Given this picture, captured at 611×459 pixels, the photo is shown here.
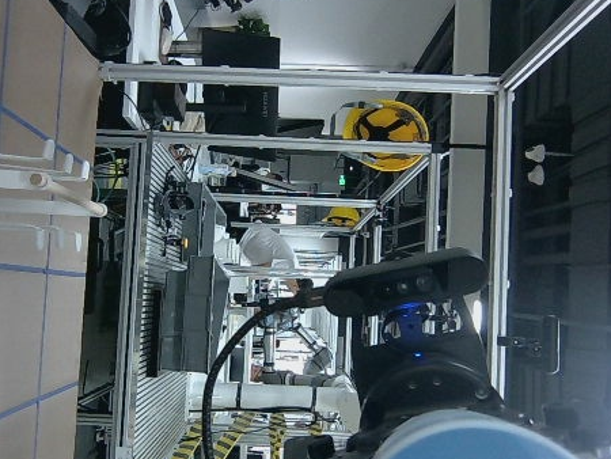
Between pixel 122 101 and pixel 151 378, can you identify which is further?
pixel 151 378

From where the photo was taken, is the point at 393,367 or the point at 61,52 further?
the point at 61,52

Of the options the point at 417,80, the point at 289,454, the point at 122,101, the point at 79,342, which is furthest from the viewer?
the point at 122,101

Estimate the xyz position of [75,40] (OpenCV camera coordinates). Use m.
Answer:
(-0.461, -0.379, 1.256)

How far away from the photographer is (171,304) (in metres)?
2.098

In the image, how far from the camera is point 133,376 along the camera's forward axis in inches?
75.11

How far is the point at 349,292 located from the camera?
34.6 centimetres

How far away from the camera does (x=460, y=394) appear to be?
30.8 cm

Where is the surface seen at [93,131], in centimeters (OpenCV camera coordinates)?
(-47.1, -21.8, 138.2)

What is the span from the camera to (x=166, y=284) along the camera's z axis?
212.3 centimetres

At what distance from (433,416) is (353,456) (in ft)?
0.180

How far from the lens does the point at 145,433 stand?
2.094 m

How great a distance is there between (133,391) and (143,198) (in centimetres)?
60.3

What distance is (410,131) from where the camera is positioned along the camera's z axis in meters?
2.113

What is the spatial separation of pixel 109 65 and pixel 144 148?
0.588m

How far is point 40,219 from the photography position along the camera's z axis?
1.084 m

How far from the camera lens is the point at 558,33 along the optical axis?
3.733ft

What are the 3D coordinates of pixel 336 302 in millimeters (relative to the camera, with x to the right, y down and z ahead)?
(17, 40, 349)

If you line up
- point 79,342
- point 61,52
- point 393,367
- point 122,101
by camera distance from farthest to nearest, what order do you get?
point 122,101 > point 79,342 > point 61,52 > point 393,367

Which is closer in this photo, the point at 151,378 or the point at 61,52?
the point at 61,52

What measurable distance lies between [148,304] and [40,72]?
1098mm

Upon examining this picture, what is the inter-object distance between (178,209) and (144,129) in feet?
1.022

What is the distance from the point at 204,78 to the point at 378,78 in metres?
0.385
